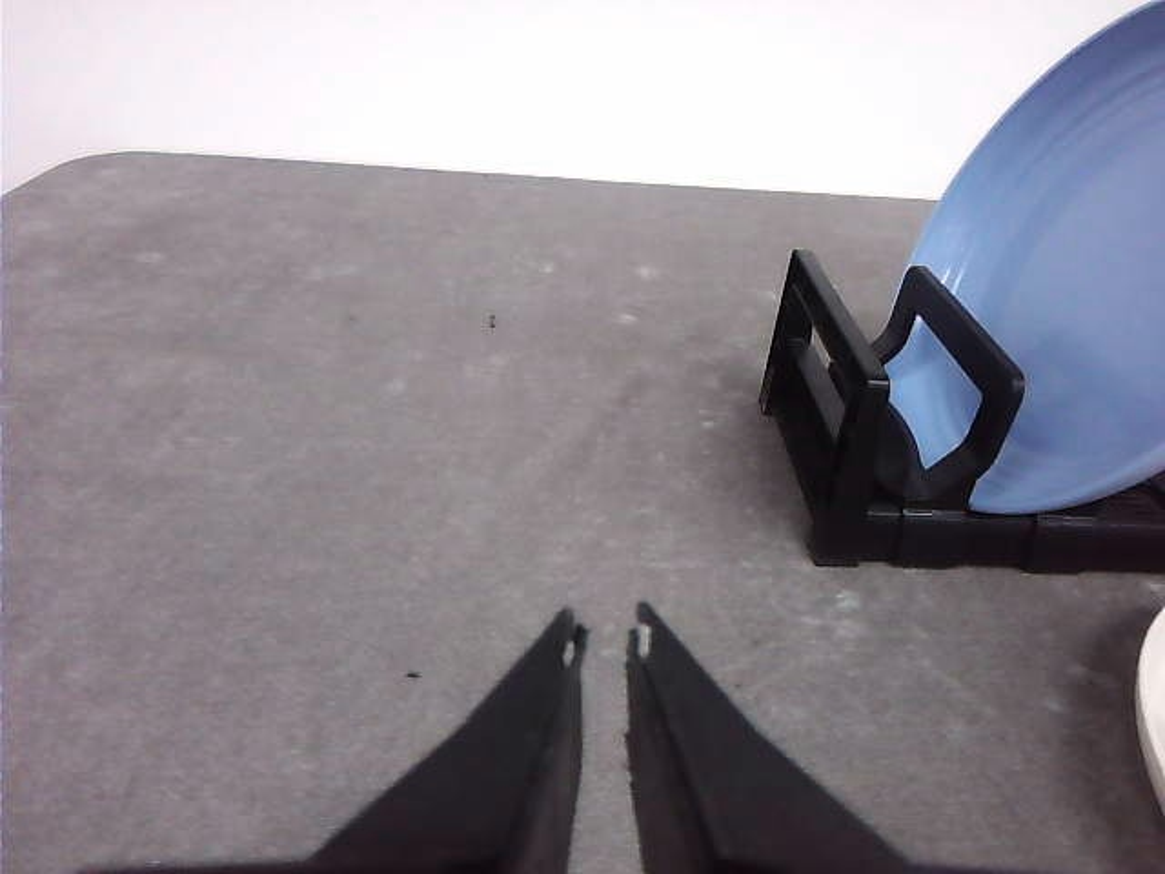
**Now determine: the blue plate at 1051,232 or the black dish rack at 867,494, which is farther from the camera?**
the blue plate

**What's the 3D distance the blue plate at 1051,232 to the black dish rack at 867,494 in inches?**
6.2 inches

